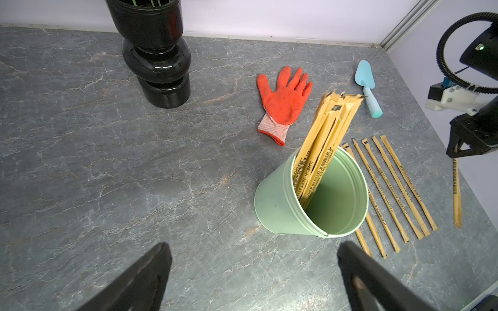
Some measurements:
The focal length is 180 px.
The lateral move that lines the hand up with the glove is 3.2 inches right.
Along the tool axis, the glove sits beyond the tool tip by 14.6 inches.
